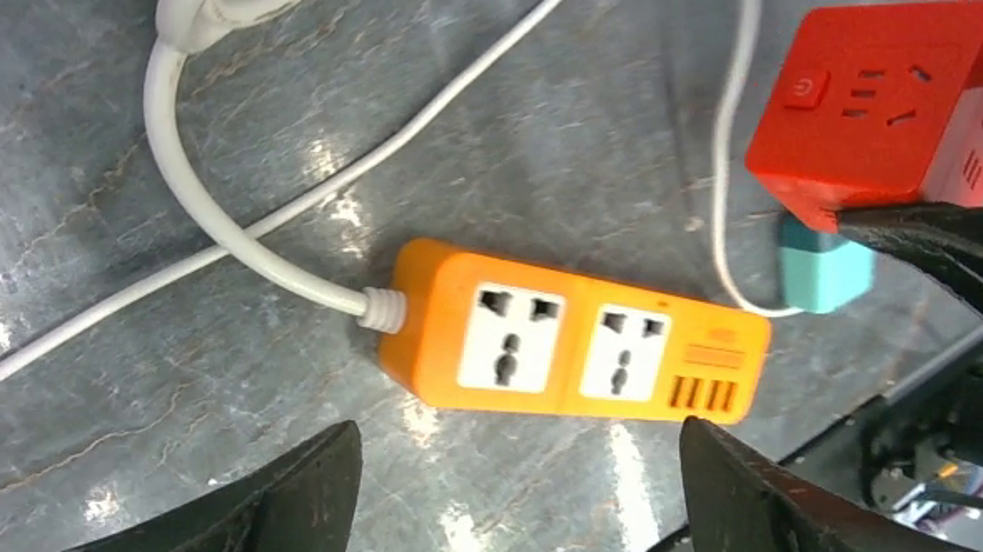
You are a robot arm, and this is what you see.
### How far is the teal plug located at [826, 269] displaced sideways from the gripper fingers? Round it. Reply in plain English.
For the teal plug located at [826, 269]: 0.14 m right.

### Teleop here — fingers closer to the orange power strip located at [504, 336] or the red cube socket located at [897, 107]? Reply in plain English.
The orange power strip is nearest.

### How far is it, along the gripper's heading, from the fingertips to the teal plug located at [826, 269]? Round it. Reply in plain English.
The teal plug located at [826, 269]: 0.14 m.

